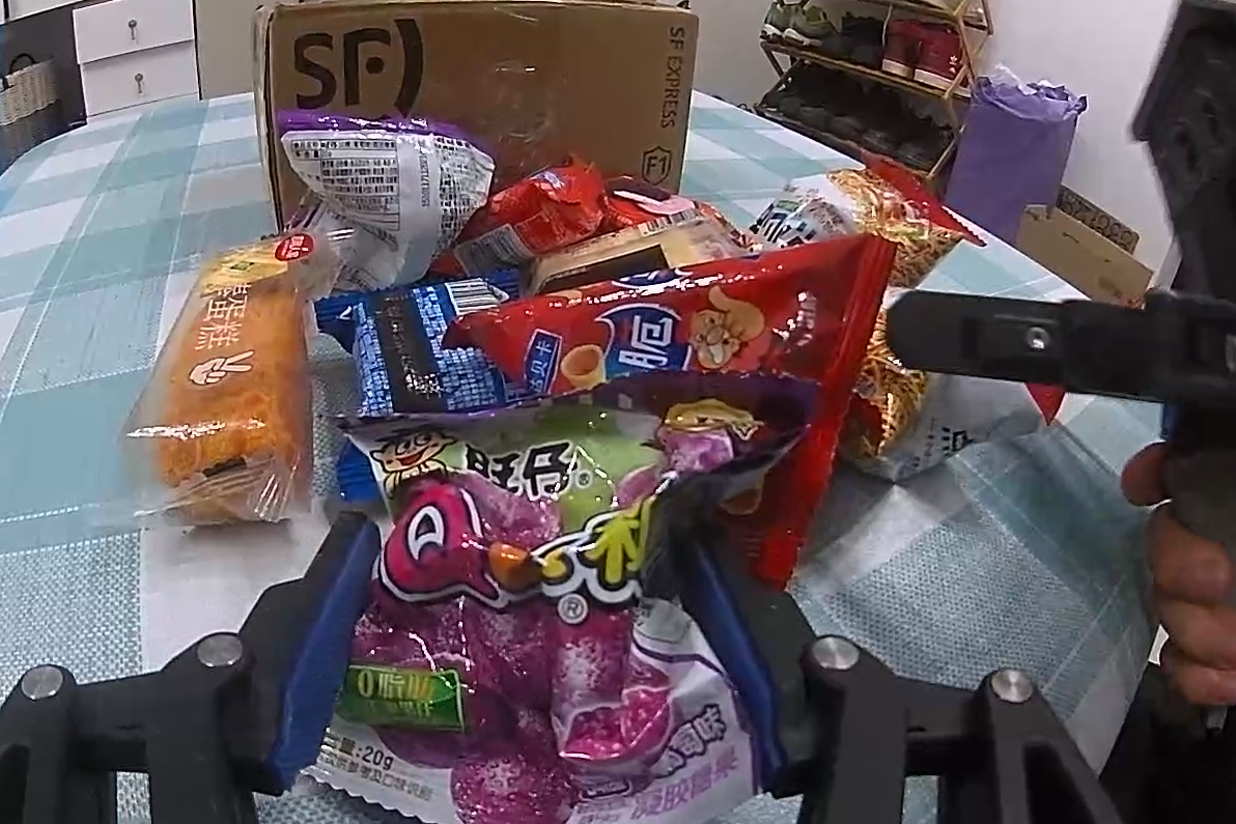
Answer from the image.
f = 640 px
Width-wise, the red snack bag at <555, 205> comes in at 34 millimeters.
The 3D distance between the red snack bag at <555, 205> and the shoe rack at <970, 18> comes to 2075 millimeters.
The red snack bag at <555, 205> appears at a camera distance of 274 millimeters.
